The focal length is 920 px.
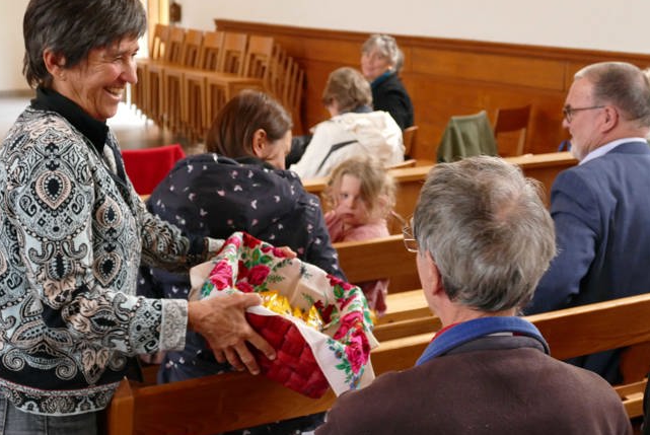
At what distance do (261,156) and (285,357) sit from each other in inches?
33.3

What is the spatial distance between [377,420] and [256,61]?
876cm

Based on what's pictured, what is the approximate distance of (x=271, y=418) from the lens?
1.88m

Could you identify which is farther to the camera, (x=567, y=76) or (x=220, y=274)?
(x=567, y=76)

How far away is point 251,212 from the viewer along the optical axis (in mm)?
2145

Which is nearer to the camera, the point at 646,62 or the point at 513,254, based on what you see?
the point at 513,254

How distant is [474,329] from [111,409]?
0.75 metres

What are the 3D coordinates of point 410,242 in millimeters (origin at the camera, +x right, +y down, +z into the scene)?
(139, 42, 1507)

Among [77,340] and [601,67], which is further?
[601,67]

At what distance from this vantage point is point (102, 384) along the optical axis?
167 cm

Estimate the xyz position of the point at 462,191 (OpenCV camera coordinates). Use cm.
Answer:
(20, -4, 132)

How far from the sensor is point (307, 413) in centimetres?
193

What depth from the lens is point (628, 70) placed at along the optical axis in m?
2.87

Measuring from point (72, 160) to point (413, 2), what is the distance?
661 centimetres

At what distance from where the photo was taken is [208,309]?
1.66 meters

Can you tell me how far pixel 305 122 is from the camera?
32.2ft

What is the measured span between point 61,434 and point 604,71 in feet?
6.63

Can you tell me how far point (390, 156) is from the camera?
498cm

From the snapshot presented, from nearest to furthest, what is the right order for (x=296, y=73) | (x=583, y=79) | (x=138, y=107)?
1. (x=583, y=79)
2. (x=296, y=73)
3. (x=138, y=107)

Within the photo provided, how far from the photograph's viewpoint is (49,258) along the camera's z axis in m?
1.50

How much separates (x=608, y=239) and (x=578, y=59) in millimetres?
4015

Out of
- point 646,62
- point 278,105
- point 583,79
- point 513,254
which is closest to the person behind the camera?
point 513,254

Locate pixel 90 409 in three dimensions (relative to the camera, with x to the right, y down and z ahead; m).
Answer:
(-0.43, 0.35, 1.66)
